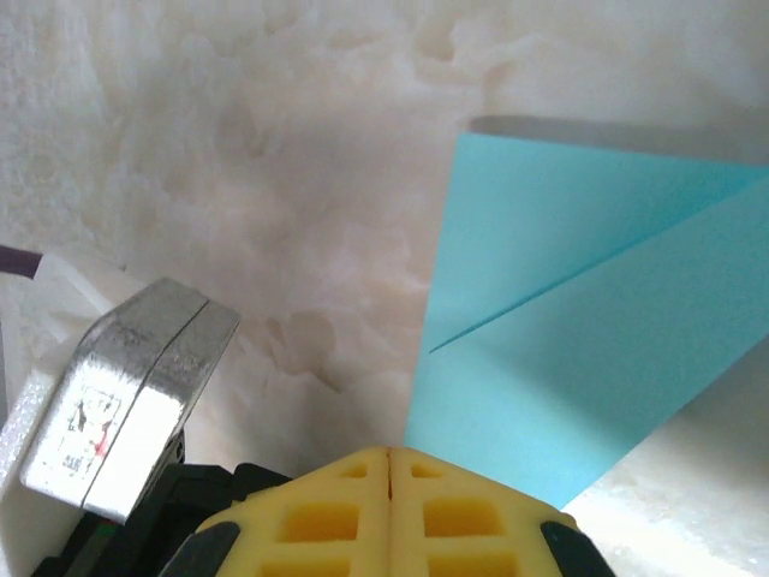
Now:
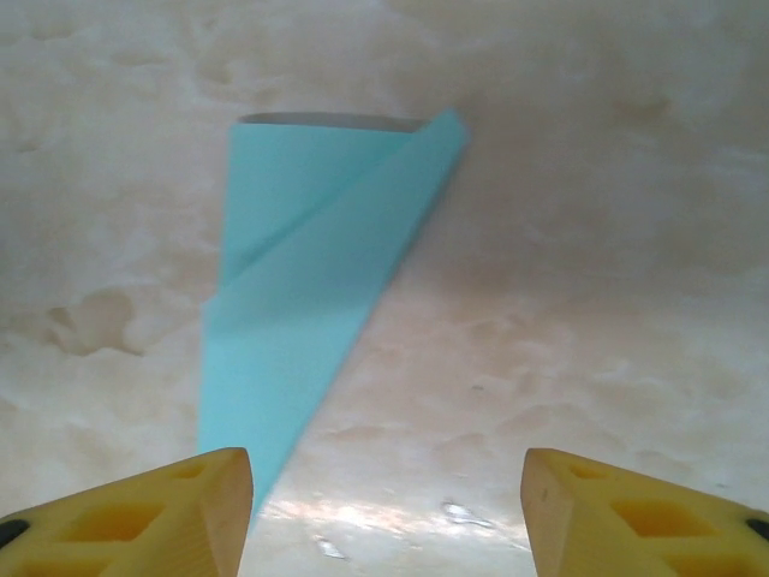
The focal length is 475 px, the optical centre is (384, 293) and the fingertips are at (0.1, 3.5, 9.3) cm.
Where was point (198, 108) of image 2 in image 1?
[413, 96]
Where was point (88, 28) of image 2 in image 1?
[309, 10]
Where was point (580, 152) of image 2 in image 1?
out of view
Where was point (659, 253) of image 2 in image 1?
out of view
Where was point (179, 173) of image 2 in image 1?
[387, 184]
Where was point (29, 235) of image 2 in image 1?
[256, 243]
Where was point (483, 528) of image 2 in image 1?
out of view
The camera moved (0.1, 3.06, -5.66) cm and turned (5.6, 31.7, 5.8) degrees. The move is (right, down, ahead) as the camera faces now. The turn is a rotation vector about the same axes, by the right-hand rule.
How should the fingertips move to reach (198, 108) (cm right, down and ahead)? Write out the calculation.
Same point in image 1: (413, 96)
Lens distortion: small
Corrected for the turn = (413, 96) rotated by (-5.6, -31.7, -5.8) degrees = (112, 138)
Shift in x = 112 − 198 = -86 px
Pixels from centre = 112 − 384 = -272 px
Depth = (focal length × move right − pixels from centre × move ahead) / shift = (475 × 0.1 − (-272) × (-5.66)) / (-86) = (47.5 − 1539.52) / (-86) = -1492.02 / (-86) = 17.3 cm
Right of the camera = (x − centre x) × depth / focal length = (198 − 384) × 17.3 / 475 = -6.8 cm
Down from the camera = (y − centre y) × depth / focal length = (108 − 293) × 17.3 / 475 = -6.7 cm
From the fingertips = (right, down, depth) − fingertips = (-6.8, -6.7, 17.3) − (0.1, 3.5, 9.3) = (-6.9, -10.2, 8.0) cm
Is that point where the fingertips would close? no
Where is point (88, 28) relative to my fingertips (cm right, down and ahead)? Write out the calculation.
Same point in image 1: (309, 10)
Lens distortion: small
Corrected for the turn = (309, 10) rotated by (-5.6, -31.7, -5.8) degrees = (-46, 21)
Shift in x = -46 − 88 = -134 px
Pixels from centre = -46 − 384 = -430 px
Depth = (focal length × move right − pixels from centre × move ahead) / shift = (475 × 0.1 − (-430) × (-5.66)) / (-134) = (47.5 − 2433.8) / (-134) = -2386.3 / (-134) = 17.8 cm
Right of the camera ≈ -11.3 cm
Down from the camera ≈ -10.1 cm
From the fingertips = (right, down, depth) − fingertips = (-11.3, -10.1, 17.8) − (0.1, 3.5, 9.3) = (-11.4, -13.6, 8.5) cm
Is that point where the fingertips would close? no
